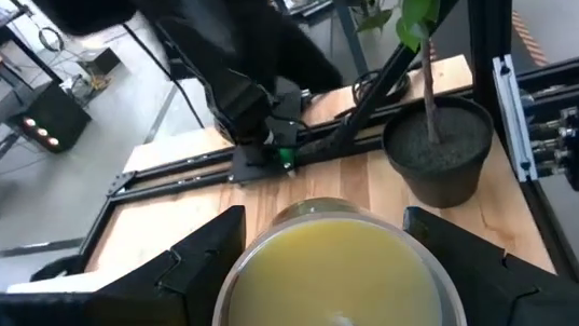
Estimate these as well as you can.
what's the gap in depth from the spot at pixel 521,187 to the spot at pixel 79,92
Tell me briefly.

Approximately 11.1 feet.

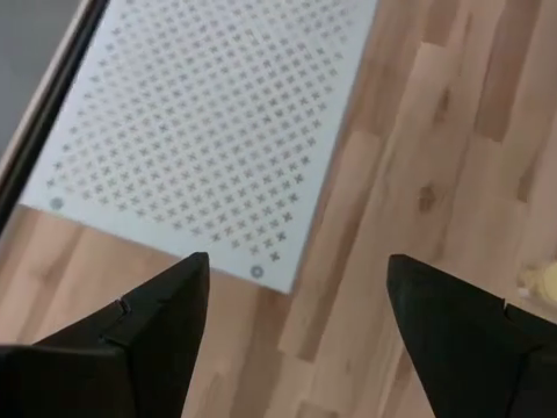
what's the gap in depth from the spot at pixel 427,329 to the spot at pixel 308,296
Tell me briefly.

Approximately 1.1 feet.

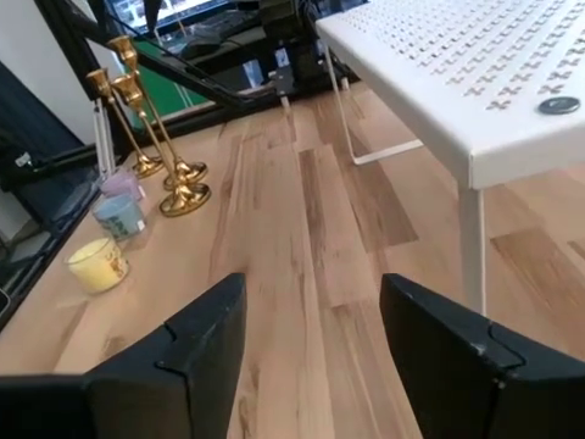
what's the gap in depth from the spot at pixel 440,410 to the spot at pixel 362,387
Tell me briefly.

Approximately 0.5 feet.

